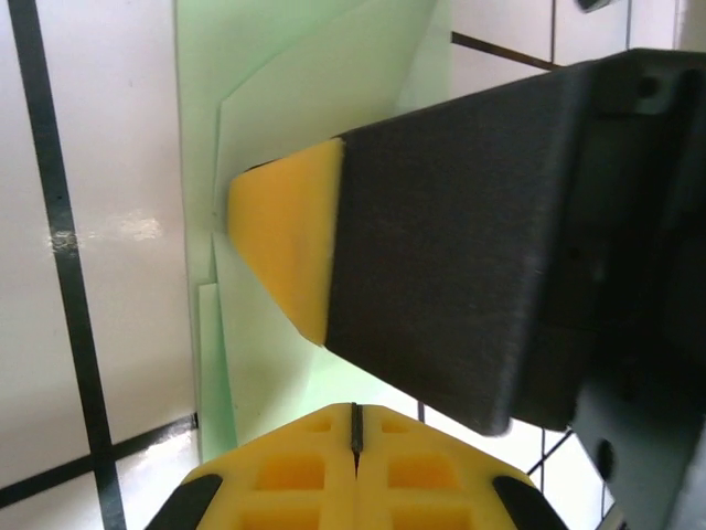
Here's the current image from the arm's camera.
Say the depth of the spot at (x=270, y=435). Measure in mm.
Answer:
I'd say 76 mm.
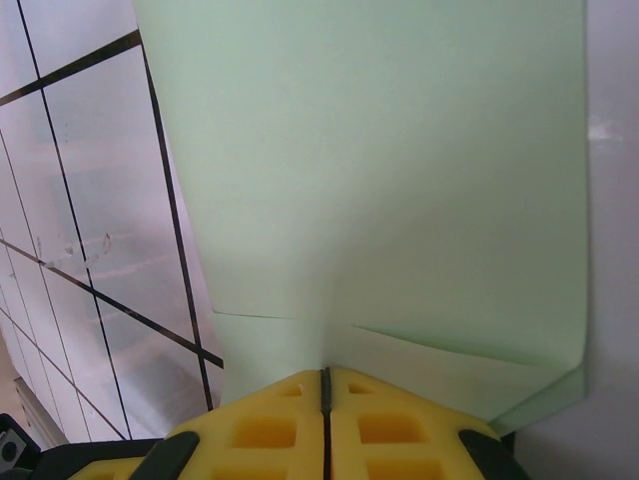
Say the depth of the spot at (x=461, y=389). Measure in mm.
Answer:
I'd say 71 mm.
